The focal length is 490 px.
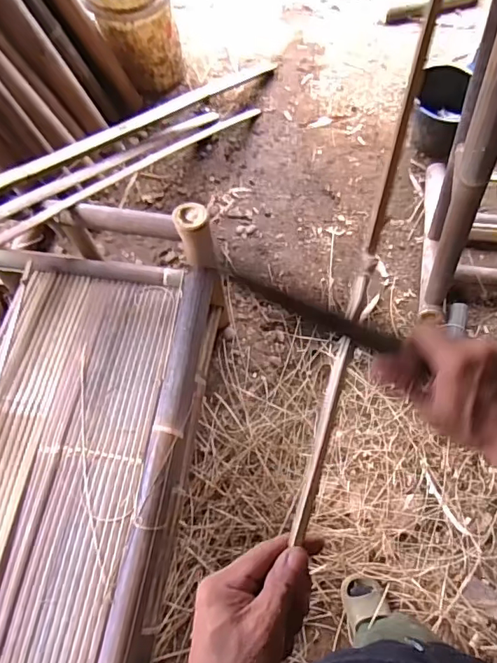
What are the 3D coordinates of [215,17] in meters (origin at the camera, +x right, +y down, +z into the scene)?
(-0.106, -1.283, 2.282)

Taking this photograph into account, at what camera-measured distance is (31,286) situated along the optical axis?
1.383 metres

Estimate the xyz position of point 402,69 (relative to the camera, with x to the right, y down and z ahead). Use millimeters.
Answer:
(641, -1046, 2055)

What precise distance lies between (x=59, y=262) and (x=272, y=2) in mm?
1644

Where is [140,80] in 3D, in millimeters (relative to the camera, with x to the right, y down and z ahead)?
(-369, -906, 2042)

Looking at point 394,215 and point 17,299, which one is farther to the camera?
point 394,215

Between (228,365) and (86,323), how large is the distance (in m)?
0.429

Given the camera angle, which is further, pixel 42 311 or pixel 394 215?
pixel 394 215

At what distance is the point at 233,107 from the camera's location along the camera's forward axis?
2.050m

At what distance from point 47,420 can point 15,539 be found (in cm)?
26.3

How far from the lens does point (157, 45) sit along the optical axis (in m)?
1.970

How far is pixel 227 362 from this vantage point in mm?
1569

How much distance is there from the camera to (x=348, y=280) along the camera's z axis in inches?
65.49

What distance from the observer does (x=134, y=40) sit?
1.933 meters

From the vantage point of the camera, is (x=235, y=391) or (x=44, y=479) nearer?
(x=44, y=479)

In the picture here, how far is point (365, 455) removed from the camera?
1.374 m

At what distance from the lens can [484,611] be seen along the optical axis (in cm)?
109.9

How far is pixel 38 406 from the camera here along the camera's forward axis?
48.38 inches

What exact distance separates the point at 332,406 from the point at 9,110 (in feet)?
5.005

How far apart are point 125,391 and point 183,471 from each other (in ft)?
0.850

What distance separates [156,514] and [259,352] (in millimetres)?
649

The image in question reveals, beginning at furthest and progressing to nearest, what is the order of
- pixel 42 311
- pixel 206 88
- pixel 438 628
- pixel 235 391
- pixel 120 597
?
pixel 206 88 → pixel 235 391 → pixel 42 311 → pixel 438 628 → pixel 120 597

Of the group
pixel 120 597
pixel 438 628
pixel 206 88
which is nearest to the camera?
pixel 120 597
